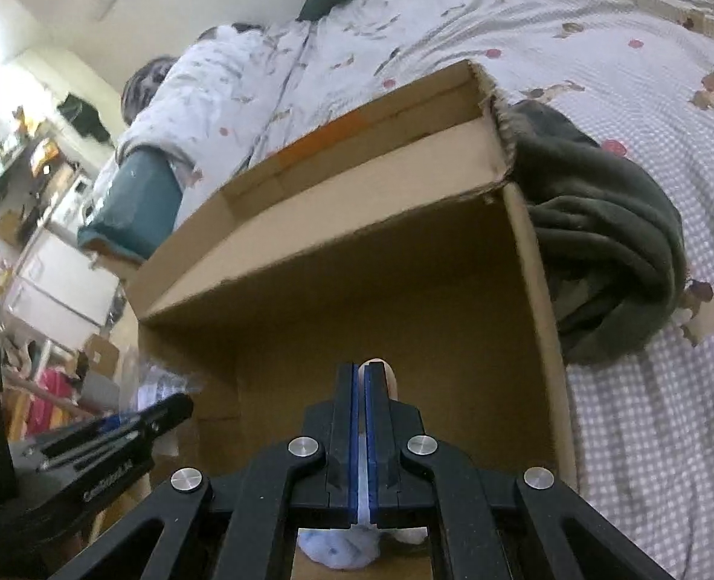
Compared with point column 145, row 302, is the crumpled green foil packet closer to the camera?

I can't answer that: there isn't a crumpled green foil packet in the photo.

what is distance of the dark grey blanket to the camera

Roughly 17.0 cm from the viewpoint.

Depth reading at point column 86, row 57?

116.7 cm or so.

